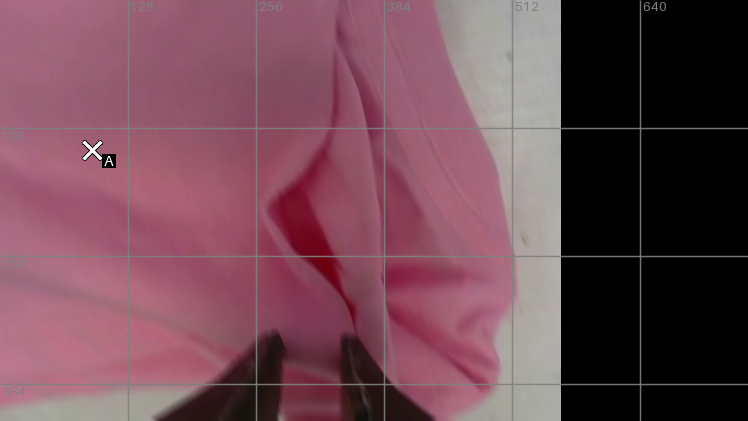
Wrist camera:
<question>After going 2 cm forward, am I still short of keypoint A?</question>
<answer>yes</answer>
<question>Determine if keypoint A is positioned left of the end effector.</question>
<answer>yes</answer>
